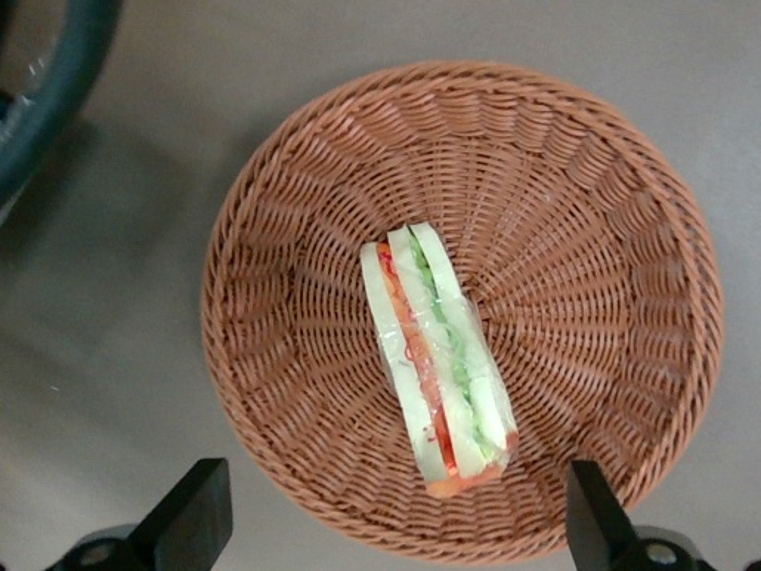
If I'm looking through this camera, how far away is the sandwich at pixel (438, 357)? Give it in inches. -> 11.1 inches.
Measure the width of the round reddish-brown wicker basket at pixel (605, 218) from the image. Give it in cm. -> 29.0 centimeters.
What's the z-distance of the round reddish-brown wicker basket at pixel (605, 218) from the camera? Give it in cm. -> 34.4 centimeters.
